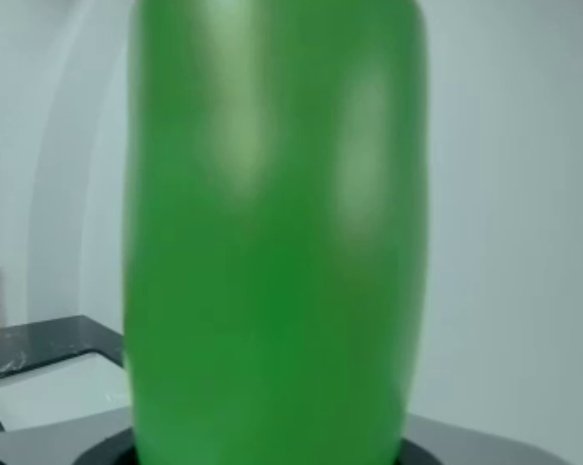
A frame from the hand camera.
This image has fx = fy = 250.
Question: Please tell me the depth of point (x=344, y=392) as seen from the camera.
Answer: about 4.1 centimeters

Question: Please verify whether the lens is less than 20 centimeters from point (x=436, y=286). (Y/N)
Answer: N

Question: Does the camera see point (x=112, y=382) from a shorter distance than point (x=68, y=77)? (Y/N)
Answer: Y

